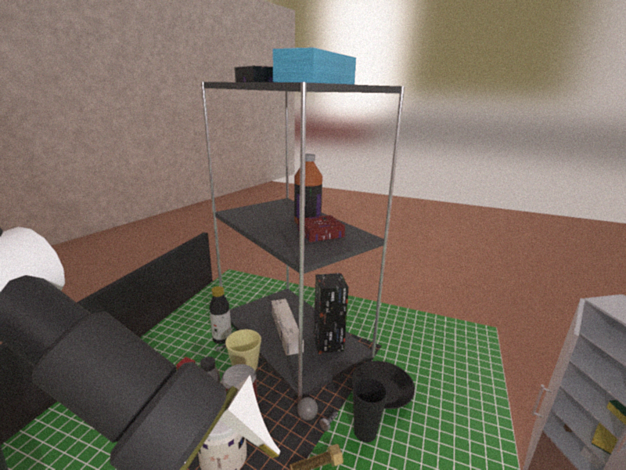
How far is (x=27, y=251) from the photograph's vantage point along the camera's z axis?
0.247 m

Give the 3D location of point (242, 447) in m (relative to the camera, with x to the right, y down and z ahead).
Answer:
(-0.124, 0.377, 0.626)

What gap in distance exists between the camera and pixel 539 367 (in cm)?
198.1

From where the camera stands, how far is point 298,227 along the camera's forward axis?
817 mm

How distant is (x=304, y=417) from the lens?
2.345 ft

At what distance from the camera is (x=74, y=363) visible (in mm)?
222

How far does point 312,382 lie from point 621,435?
4.058 feet

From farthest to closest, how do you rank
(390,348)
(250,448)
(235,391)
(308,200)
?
1. (390,348)
2. (308,200)
3. (250,448)
4. (235,391)

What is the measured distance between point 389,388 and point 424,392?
0.263 feet

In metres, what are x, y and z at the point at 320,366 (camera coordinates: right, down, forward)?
(0.018, 0.320, 0.855)

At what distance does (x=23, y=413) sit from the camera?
0.786 meters

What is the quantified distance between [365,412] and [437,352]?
36.7 centimetres

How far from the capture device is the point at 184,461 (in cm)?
21.8

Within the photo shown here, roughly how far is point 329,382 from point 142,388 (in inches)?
26.21

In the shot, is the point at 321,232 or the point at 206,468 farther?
the point at 321,232

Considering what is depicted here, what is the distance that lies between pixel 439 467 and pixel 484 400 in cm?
21.6

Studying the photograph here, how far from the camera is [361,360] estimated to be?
884 mm

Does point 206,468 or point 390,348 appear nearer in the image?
point 206,468

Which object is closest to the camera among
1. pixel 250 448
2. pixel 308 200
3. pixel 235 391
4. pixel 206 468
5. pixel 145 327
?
pixel 235 391

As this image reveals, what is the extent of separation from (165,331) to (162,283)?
0.202 metres

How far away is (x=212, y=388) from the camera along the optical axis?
9.72 inches

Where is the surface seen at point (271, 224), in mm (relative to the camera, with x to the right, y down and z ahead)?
(-102, -26, 858)

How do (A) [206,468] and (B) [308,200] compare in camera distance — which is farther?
(B) [308,200]
